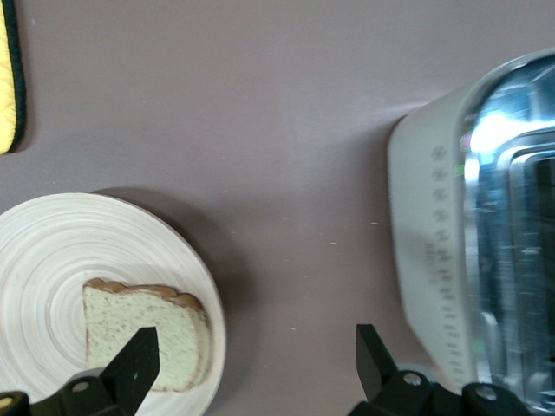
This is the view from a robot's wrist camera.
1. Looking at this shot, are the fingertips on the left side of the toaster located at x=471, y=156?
yep
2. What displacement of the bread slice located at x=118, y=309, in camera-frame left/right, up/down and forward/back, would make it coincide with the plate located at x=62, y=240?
6 centimetres left, 7 centimetres up and 0 centimetres forward
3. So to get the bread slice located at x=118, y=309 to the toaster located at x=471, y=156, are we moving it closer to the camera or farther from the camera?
closer
